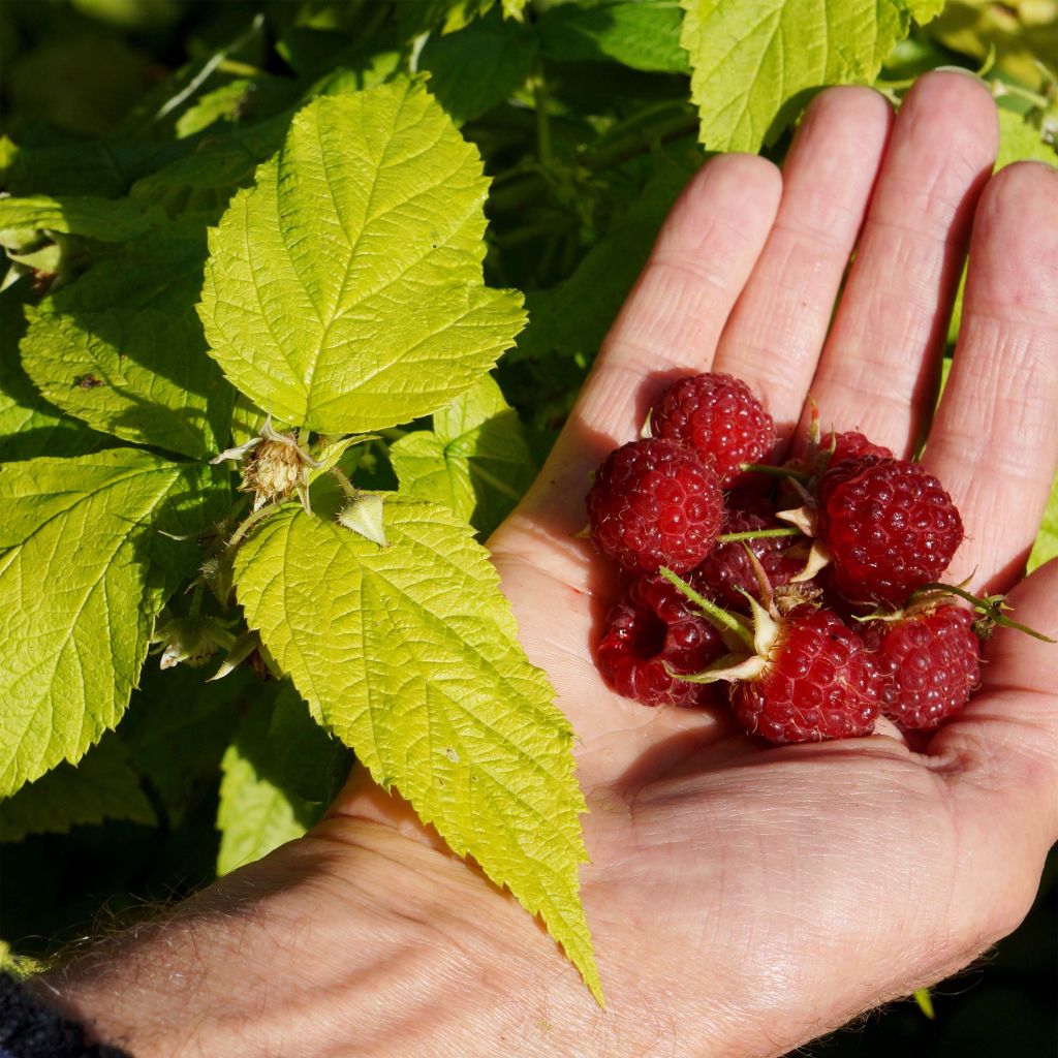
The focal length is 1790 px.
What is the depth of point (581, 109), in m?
0.384
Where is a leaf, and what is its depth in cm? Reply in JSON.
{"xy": [431, 691], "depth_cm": 25.7}
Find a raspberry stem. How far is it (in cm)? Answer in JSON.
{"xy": [711, 610], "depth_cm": 29.4}
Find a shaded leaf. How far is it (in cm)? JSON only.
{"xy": [133, 348], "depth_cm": 28.7}
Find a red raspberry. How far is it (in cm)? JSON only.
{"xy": [885, 527], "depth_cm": 30.1}
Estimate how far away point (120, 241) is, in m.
0.307
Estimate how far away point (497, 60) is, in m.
0.354
